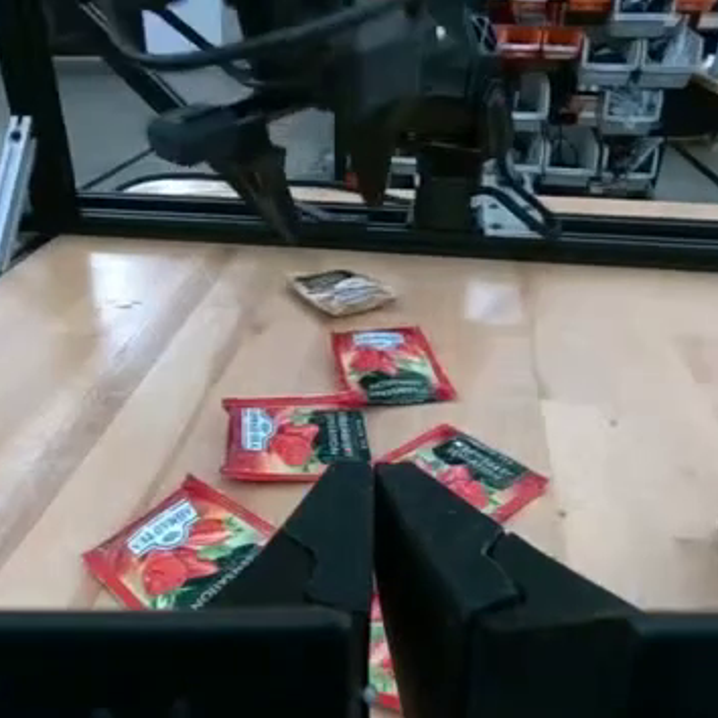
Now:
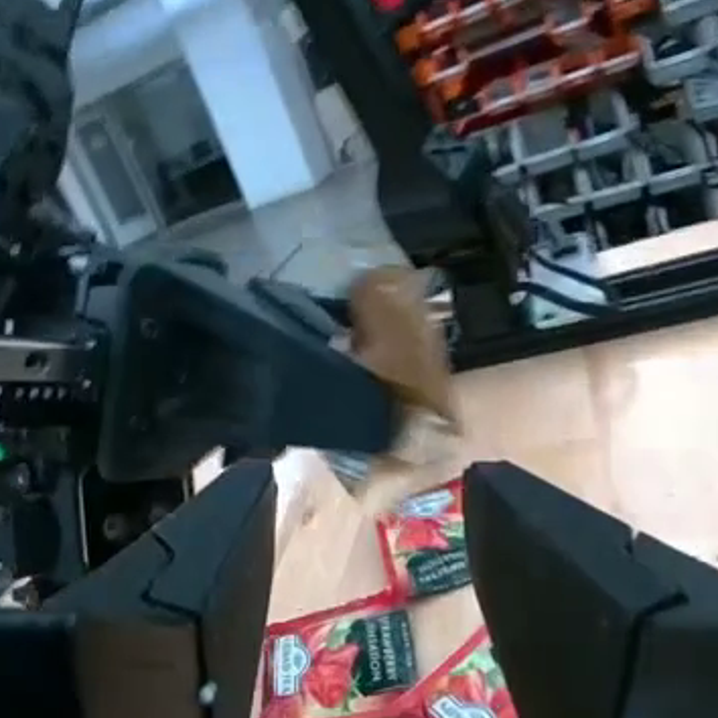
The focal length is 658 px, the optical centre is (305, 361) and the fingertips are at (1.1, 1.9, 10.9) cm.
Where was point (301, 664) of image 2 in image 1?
[267, 430]
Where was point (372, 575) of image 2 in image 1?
[328, 380]
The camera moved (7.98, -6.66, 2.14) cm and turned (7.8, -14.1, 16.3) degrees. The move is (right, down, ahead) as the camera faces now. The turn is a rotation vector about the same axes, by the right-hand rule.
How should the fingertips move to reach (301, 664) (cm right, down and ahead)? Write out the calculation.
Same point in image 1: (267, 430)
Lens distortion: small
Without the rotation = (267, 430) rotated by (-7.8, 14.1, -16.3) degrees = (465, 509)
Shift in x = 465 - 301 = 164 px
Pixels from centre = 465 - 305 = 160 px
Depth = (focal length * move right - pixels from centre * move ahead) / shift = (658 * 7.98 - 160 * 2.14) / 164 = (5250.84 - 342.4) / 164 = 4908.44 / 164 = 29.9 cm
Right of the camera = (x - centre x) * depth / focal length = (301 - 305) * 29.9 / 658 = -0.2 cm
Down from the camera = (y - centre y) * depth / focal length = (664 - 361) * 29.9 / 658 = 13.8 cm
Offset = (right, down, depth) - fingertips = (-0.2, 13.8, 29.9) - (1.1, 1.9, 10.9) = (-1.3, 11.9, 19.0) cm
If I closed now, would that point be between the fingertips? no
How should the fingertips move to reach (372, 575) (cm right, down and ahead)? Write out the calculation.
Same point in image 1: (328, 380)
Lens distortion: small
Without the rotation = (328, 380) rotated by (-7.8, 14.1, -16.3) degrees = (512, 441)
Shift in x = 512 - 372 = 140 px
Pixels from centre = 512 - 305 = 207 px
Depth = (focal length * move right - pixels from centre * move ahead) / shift = (658 * 7.98 - 207 * 2.14) / 140 = (5250.84 - 442.98) / 140 = 4807.86 / 140 = 34.3 cm
Right of the camera = (x - centre x) * depth / focal length = (372 - 305) * 34.3 / 658 = 3.5 cm
Down from the camera = (y - centre y) * depth / focal length = (575 - 361) * 34.3 / 658 = 11.2 cm
Offset = (right, down, depth) - fingertips = (3.5, 11.2, 34.3) - (1.1, 1.9, 10.9) = (2.4, 9.3, 23.4) cm
If I closed now, would that point be between the fingertips? no
